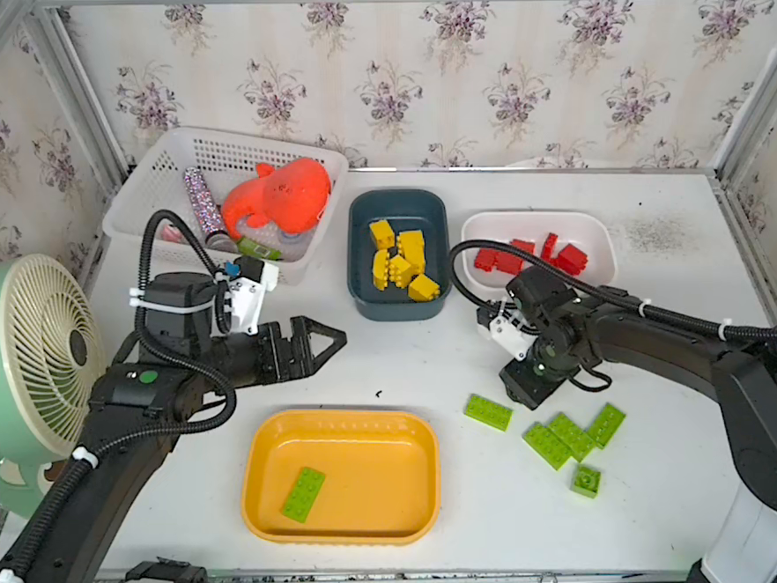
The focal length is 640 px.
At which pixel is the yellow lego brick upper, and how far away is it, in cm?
(422, 288), 103.4 cm
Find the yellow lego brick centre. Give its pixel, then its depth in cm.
(410, 244), 109.3 cm
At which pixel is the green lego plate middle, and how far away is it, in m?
(578, 440), 0.886 m
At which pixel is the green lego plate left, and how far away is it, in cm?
(300, 499), 83.3 cm
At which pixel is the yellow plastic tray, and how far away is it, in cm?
(382, 483), 85.3 cm
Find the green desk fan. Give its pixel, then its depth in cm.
(9, 385), 62.7 cm
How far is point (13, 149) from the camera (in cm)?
95.8
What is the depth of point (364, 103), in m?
1.196
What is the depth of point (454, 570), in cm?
80.6
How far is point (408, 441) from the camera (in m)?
0.881
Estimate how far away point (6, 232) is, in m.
0.945
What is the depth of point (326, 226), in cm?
101.7
